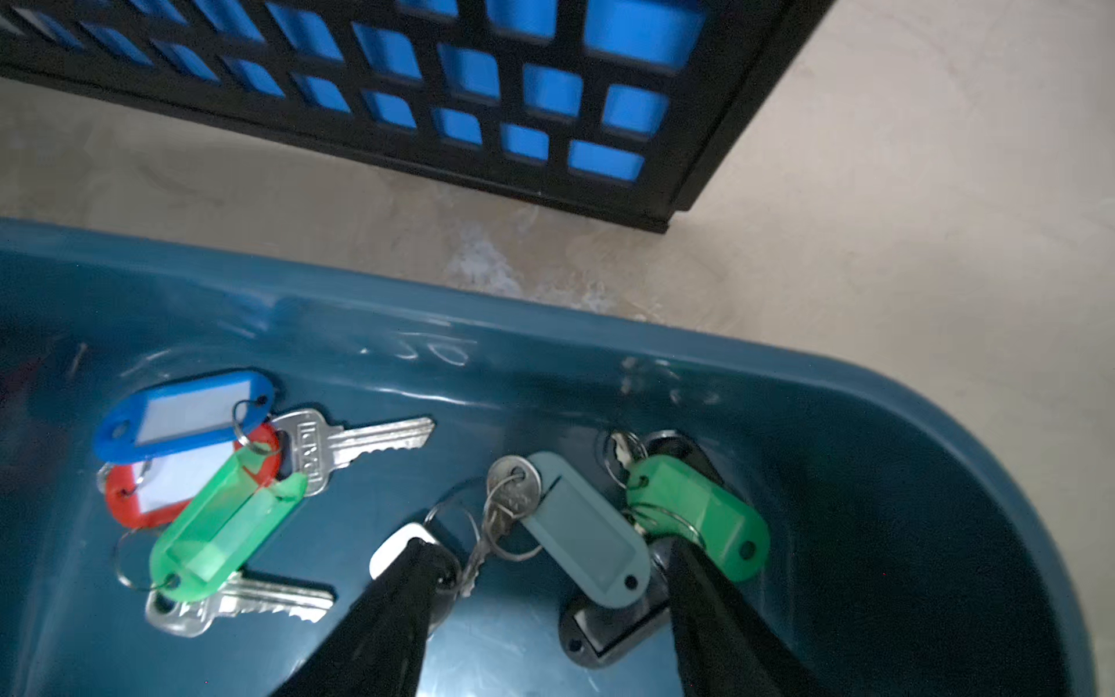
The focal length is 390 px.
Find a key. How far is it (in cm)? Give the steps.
Position in the image: (245, 593)
Edge pixels: (145, 612), (325, 590)
Size in pixels = √((325 - 145)² + (612 - 590)²) = 181 px
Physical size ≈ 5.1 cm
Distance from the camera = focal length × physical size / size in pixels = 390 × 5.1 / 181 = 11.0 cm
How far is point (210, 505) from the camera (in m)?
0.12
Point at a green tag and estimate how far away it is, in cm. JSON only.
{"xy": [668, 485], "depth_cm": 12.1}
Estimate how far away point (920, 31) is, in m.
0.16
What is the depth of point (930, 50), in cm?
16.2
